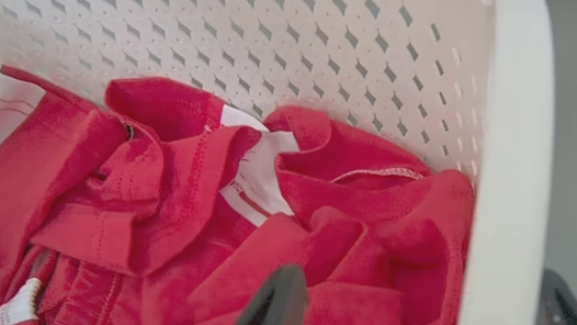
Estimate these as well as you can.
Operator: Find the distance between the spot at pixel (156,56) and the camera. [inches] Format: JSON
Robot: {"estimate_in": 9.7}
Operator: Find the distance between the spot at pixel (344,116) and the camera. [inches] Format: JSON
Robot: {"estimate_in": 8.7}
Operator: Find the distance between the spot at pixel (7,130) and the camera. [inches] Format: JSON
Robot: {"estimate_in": 10.7}
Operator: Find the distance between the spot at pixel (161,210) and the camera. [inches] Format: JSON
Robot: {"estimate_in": 8.9}
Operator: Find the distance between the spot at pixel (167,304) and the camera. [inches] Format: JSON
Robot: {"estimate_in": 7.9}
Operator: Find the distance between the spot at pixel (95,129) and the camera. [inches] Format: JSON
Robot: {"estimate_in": 9.8}
